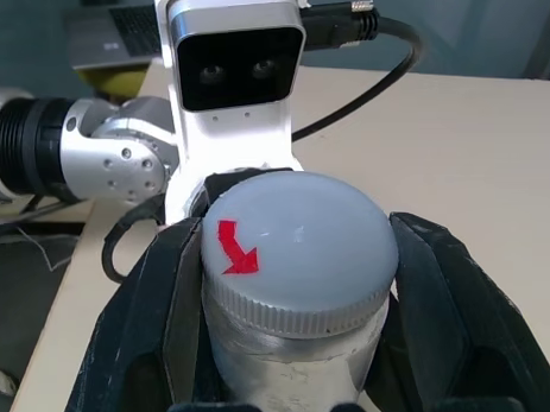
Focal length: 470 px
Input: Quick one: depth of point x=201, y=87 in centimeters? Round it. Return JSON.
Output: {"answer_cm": 19}
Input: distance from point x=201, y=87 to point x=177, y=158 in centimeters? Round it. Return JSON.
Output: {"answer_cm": 8}
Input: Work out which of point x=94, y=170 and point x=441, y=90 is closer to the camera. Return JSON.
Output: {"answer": "point x=94, y=170"}
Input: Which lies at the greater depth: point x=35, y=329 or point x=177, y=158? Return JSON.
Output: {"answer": "point x=35, y=329"}
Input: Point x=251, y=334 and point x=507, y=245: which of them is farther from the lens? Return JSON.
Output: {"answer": "point x=507, y=245"}
